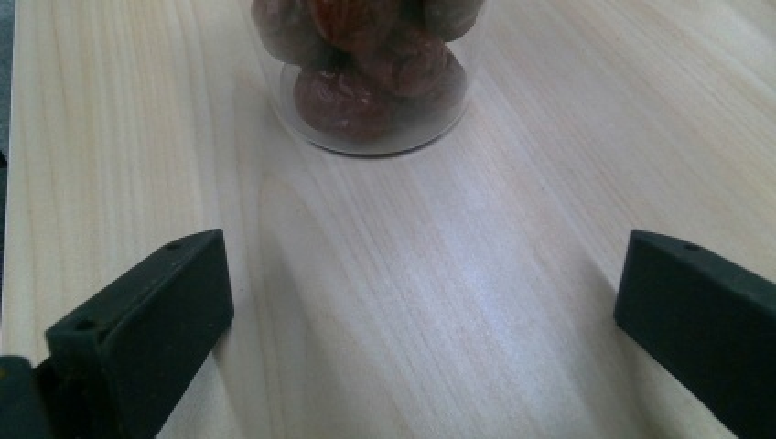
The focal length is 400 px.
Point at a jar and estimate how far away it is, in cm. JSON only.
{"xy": [366, 61], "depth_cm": 9.3}
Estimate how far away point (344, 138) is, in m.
0.11
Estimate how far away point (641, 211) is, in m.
0.11
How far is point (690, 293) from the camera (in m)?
0.07
